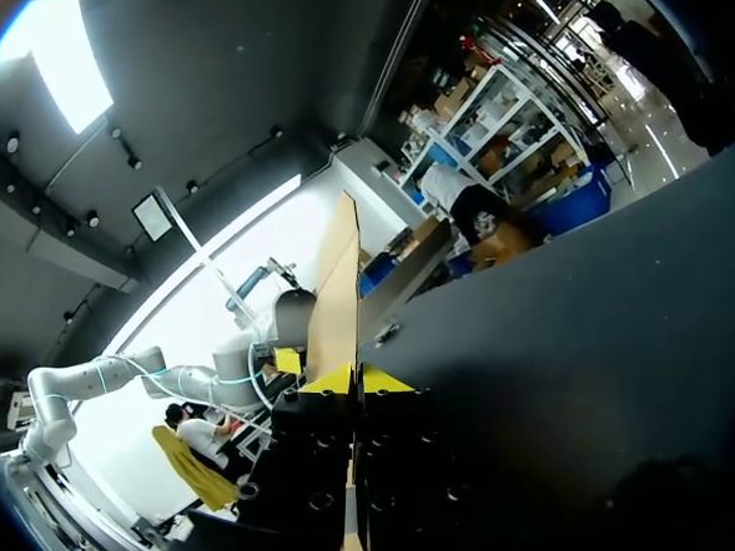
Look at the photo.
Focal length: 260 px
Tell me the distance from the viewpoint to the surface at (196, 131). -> 217.3 cm.
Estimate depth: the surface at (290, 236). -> 353.0 cm.
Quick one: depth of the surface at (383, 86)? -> 300.2 cm.
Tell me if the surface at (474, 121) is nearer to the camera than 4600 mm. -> Yes.
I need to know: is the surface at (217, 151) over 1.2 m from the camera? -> Yes.
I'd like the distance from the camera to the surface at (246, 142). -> 305.9 cm.
